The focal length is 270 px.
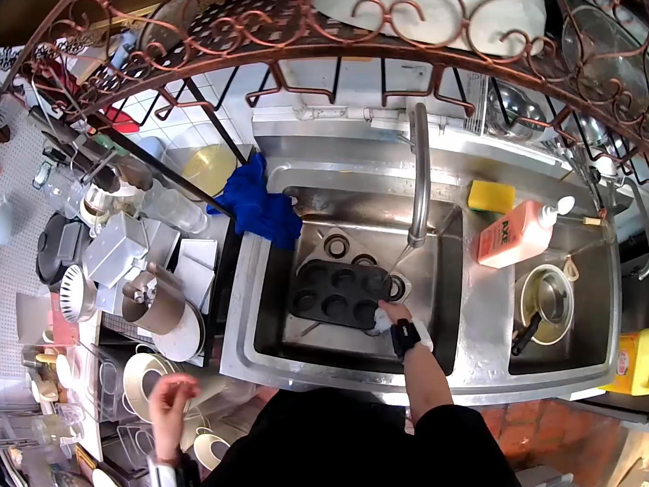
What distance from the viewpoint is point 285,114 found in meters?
0.547

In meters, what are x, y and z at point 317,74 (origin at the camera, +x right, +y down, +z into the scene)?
(-0.014, -0.336, 0.464)

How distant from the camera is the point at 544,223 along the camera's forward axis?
13.31 inches

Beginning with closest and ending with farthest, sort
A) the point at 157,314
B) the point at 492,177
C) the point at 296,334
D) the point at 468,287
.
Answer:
the point at 157,314 → the point at 468,287 → the point at 492,177 → the point at 296,334

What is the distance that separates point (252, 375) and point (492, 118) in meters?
0.663

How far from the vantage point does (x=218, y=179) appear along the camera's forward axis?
2.468 ft

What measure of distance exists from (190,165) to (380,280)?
0.637 meters

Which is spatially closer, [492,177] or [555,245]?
[492,177]

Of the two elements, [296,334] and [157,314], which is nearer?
[157,314]

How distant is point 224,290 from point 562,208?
0.740 meters

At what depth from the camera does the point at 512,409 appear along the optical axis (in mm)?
930

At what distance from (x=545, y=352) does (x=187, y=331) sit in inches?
40.65

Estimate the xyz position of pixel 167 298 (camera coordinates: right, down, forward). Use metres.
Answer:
(-0.311, 0.107, 0.466)

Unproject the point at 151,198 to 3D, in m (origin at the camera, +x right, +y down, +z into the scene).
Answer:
(-0.462, -0.126, 0.615)

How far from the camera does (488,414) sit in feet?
3.211

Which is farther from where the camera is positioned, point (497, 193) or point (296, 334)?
point (296, 334)

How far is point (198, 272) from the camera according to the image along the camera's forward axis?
0.585 meters

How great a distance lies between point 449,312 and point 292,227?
531 millimetres

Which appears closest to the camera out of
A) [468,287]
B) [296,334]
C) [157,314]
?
[157,314]

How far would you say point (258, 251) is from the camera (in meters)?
0.622

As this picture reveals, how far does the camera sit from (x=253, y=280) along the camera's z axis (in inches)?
23.85

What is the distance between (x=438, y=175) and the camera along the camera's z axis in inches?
24.63

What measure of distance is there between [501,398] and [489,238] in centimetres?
36.4
